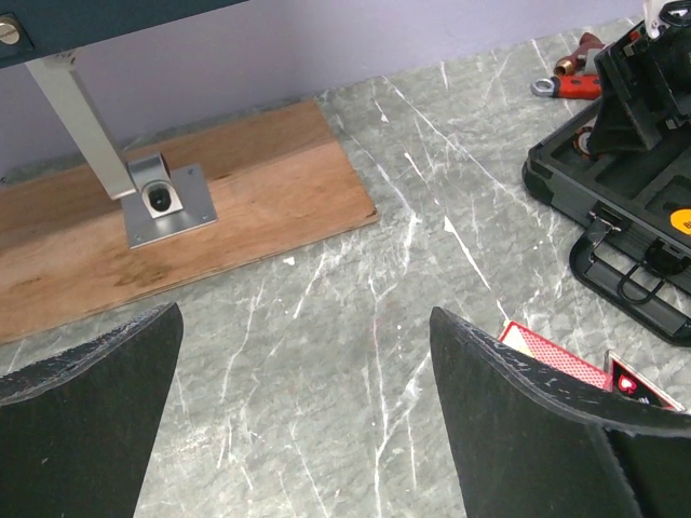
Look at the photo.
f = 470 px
| camera-to-surface at (x=11, y=311) distance | 18.0 inches |
| distance from camera to the surface at (x=240, y=152) | 22.8 inches |
| farther target (the surface at (x=257, y=335), the surface at (x=200, y=180)) | The surface at (x=200, y=180) |
| the surface at (x=489, y=476) observed depth | 3.8 inches |
| distance the surface at (x=382, y=435) to the surface at (x=489, y=476) | 12.4 inches |
| depth margin the surface at (x=487, y=285) over the surface at (x=382, y=435) | 3.2 inches |
